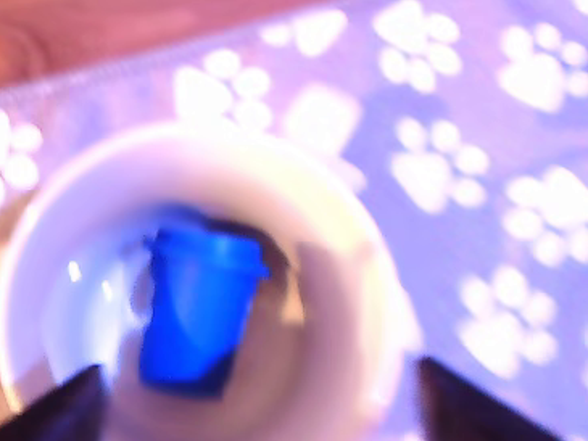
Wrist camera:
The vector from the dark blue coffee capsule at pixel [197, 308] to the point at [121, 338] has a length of 0.03 m.
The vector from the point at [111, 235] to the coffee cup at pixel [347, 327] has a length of 0.06 m.
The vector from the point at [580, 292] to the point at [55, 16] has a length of 0.19 m.
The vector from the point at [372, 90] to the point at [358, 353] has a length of 0.11 m.
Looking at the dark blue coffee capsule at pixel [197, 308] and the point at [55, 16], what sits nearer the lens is the dark blue coffee capsule at pixel [197, 308].
